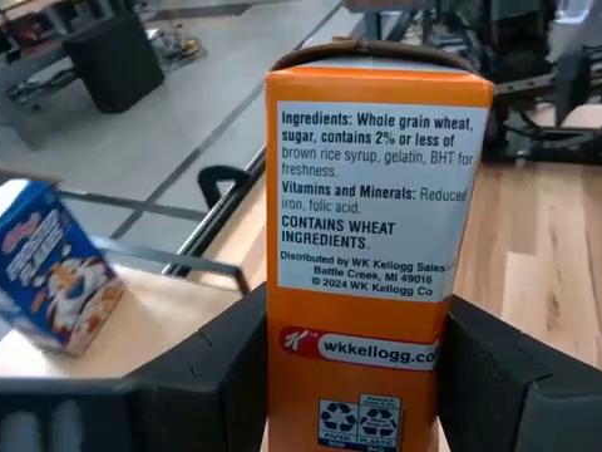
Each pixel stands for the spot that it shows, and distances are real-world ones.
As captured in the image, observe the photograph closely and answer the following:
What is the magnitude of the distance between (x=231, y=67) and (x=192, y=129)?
1.11 meters

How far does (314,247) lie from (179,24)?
5709mm

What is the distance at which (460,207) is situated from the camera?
0.07 m

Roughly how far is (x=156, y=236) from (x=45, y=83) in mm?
2331

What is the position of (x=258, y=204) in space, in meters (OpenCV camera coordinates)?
(-0.069, -0.036, 0.676)

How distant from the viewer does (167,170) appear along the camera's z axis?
258.3cm

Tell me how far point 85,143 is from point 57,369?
126.65 inches

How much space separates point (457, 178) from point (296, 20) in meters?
4.87

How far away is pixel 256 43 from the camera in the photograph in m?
4.09

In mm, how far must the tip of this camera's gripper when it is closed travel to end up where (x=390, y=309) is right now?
31

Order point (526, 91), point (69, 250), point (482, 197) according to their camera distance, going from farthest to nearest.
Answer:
point (482, 197) > point (526, 91) > point (69, 250)

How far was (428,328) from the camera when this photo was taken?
0.08m

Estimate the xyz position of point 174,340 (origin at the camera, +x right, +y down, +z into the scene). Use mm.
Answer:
(-98, 90, 320)

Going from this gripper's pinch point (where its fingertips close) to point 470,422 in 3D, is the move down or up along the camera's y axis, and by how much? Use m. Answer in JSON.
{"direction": "down", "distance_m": 0.017}

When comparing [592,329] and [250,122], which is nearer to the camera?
[592,329]

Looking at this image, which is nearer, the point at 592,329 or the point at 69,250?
the point at 69,250

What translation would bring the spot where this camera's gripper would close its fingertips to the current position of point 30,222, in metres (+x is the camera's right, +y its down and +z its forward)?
(-0.199, -0.022, 0.174)

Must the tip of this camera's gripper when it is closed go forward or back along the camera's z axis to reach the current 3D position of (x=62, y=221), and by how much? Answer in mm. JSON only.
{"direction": "forward", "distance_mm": 196}

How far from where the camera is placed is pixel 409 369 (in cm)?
8.1

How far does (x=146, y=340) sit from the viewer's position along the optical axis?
0.33m

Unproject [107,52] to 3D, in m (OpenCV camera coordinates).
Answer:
(-1.520, -1.364, 3.233)

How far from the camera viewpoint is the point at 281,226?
0.08 metres

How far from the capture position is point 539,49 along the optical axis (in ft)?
1.37

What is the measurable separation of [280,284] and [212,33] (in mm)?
5146

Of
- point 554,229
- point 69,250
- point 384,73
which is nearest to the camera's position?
point 384,73

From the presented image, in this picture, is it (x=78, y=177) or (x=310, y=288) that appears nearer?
(x=310, y=288)

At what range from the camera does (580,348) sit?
15.58 inches
